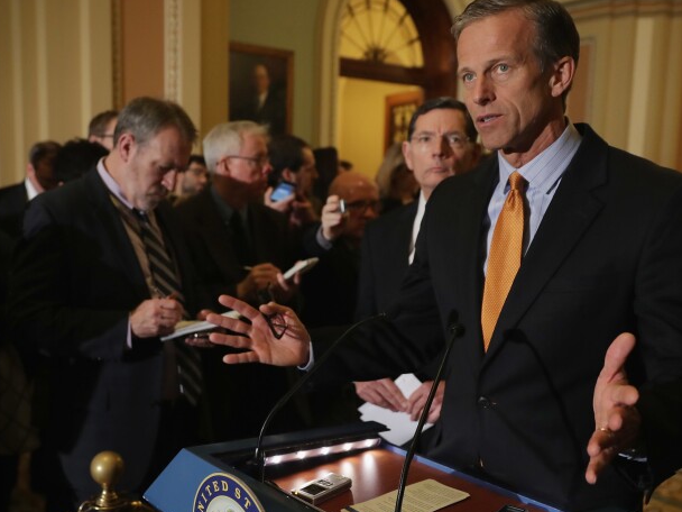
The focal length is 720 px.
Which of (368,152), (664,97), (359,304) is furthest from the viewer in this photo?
(368,152)

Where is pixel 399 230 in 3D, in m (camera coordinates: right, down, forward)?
(0.19, -0.08, 2.37)

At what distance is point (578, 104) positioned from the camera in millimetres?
9248

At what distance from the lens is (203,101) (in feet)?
16.4

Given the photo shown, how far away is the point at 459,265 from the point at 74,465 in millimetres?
1332

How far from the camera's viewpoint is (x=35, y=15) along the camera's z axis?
16.1ft

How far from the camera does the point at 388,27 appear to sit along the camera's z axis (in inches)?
352

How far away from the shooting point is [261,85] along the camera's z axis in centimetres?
703

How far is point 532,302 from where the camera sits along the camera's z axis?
1282mm

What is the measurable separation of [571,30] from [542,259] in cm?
43

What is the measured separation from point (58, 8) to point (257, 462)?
4522mm

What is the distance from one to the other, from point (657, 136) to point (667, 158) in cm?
30

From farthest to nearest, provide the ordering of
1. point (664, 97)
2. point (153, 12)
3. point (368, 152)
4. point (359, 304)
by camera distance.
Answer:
point (368, 152) → point (664, 97) → point (153, 12) → point (359, 304)

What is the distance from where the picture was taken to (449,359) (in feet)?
4.91

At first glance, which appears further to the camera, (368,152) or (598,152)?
(368,152)

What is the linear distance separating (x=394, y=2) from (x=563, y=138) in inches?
315

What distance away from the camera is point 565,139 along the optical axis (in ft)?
4.54

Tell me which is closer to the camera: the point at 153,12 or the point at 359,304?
the point at 359,304

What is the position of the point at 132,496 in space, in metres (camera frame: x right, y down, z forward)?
(-0.34, 0.39, 1.14)

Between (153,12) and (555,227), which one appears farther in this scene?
(153,12)

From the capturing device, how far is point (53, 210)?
2.05 m

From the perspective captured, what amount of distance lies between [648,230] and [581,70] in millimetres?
8549

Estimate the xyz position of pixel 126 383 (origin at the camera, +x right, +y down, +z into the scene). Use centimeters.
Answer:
(-63, 38, 207)
